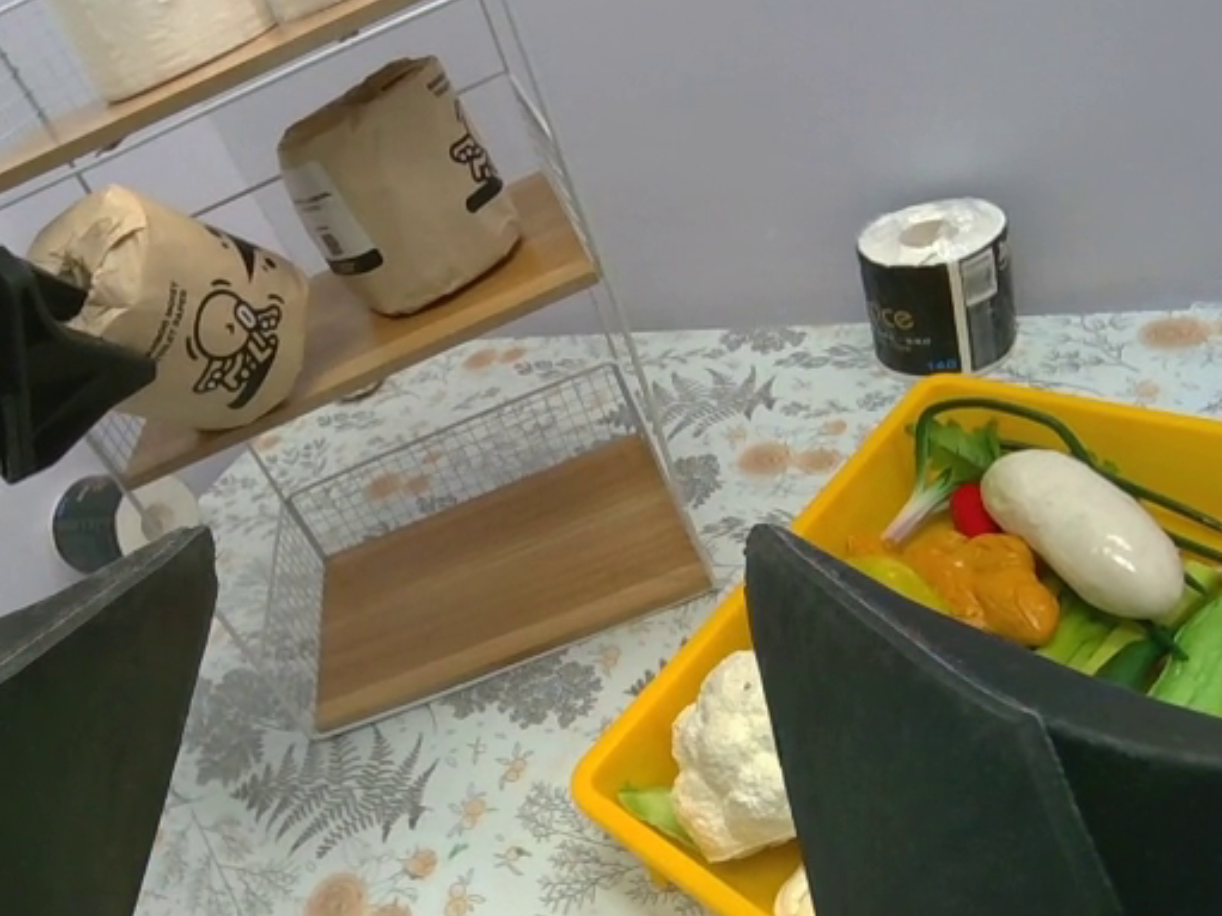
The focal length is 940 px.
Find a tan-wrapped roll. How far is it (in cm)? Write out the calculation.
Position in the image: (185, 295)
Edge pixels: (29, 257), (295, 375)
Size in the image = √((295 - 29)² + (375 - 257)²) = 291 px
Physical size ≈ 14.3 cm
Depth = focal length · physical size / size in the image = 940 · 14.3 / 291 = 46.2 cm
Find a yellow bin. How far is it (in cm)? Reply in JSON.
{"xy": [1189, 458], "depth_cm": 51.0}
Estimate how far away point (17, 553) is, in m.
0.893
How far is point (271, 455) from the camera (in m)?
1.030
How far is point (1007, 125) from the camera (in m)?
0.672
